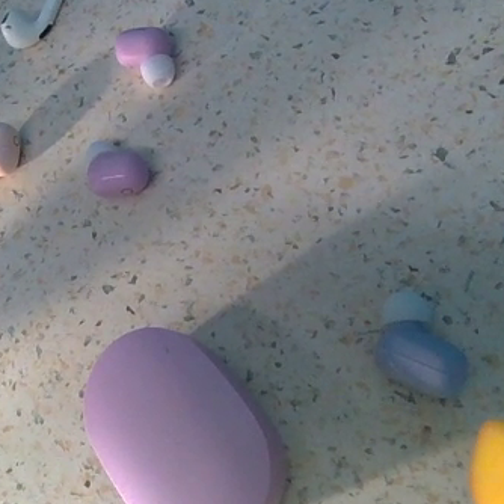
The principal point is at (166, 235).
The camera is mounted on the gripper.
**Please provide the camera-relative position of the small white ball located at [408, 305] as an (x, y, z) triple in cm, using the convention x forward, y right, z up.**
[15.1, 6.2, -1.8]

